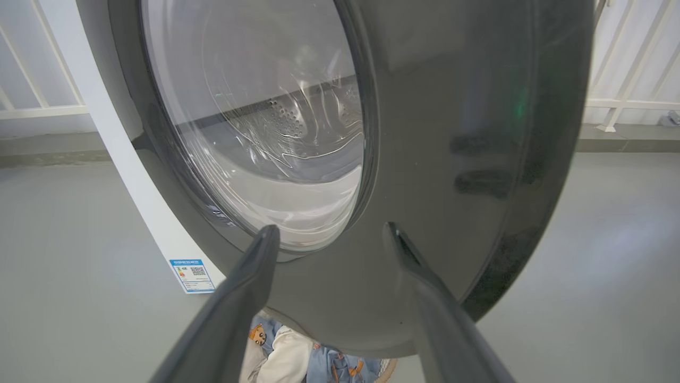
estimated 3D distance, the spot at <69, 176> to the spot at <616, 157> (inches): 98
the spot at <69, 176> depth value (inches): 43
the spot at <581, 310>-the spot at <435, 190> closer to camera: spot at <435, 190>
far object the spot at <129, 173> vs the spot at <79, 251>: spot at <79, 251>
